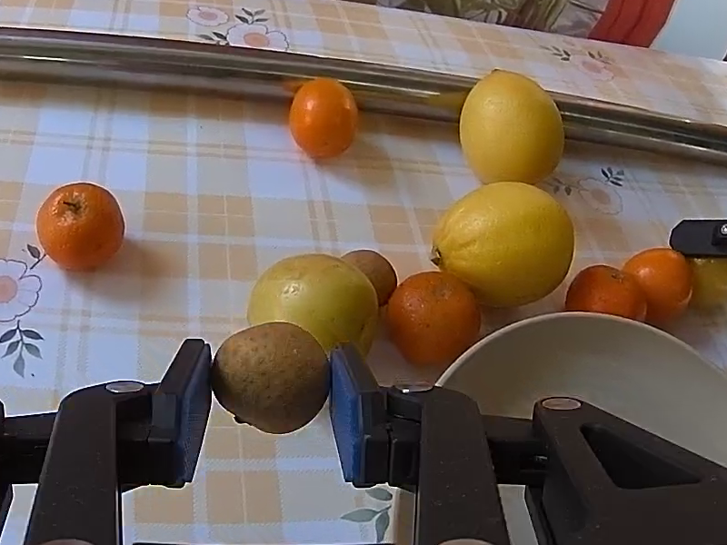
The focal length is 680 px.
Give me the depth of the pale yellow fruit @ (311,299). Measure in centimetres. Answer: Roughly 22.8 cm.
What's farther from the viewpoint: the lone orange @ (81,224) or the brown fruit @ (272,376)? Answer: The lone orange.
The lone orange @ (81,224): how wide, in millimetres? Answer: Roughly 35 mm.
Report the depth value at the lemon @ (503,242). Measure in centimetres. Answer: Roughly 26.0 cm.
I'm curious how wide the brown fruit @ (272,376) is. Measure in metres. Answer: Roughly 0.025 m.
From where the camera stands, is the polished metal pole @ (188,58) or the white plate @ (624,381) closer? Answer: The white plate.
